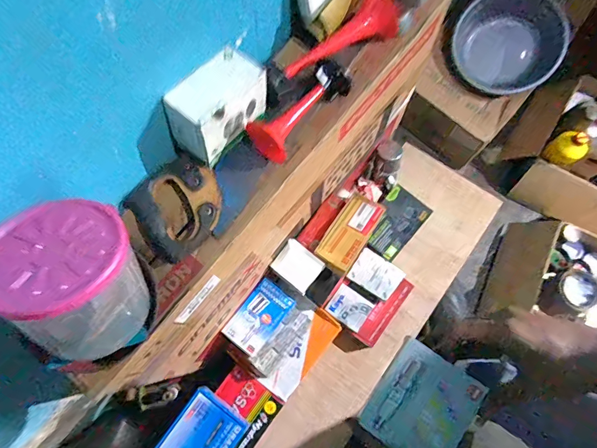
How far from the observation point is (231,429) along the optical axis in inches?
30.99

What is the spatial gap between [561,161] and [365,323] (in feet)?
2.57

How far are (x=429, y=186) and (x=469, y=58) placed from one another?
1.316 feet

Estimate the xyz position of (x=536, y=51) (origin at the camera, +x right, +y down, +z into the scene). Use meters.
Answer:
(0.664, -0.480, 1.124)

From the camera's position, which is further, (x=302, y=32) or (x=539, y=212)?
(x=539, y=212)

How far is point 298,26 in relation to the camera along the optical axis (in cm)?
54.8

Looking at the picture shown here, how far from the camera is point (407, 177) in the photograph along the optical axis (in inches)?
42.39

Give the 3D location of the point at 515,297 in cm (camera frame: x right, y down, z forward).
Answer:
(63.8, 21.6, 118.3)

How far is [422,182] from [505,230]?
398mm

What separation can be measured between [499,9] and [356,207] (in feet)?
2.31

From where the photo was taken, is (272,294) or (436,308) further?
(436,308)

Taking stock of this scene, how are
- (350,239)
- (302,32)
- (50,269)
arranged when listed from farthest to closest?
1. (350,239)
2. (302,32)
3. (50,269)

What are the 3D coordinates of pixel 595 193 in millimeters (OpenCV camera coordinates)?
(892, -92, 1212)

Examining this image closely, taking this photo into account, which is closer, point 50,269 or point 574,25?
point 50,269

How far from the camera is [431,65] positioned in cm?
113.6

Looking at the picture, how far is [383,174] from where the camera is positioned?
1.03 metres

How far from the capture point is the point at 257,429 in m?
0.90

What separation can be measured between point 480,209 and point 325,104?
0.73 m

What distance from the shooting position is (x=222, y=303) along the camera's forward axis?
0.71 metres

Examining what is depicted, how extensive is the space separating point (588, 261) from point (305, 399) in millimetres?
884

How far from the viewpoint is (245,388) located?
0.93 metres

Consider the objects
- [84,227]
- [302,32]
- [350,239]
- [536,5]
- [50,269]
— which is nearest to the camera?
[50,269]

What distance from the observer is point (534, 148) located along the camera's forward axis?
133.8cm
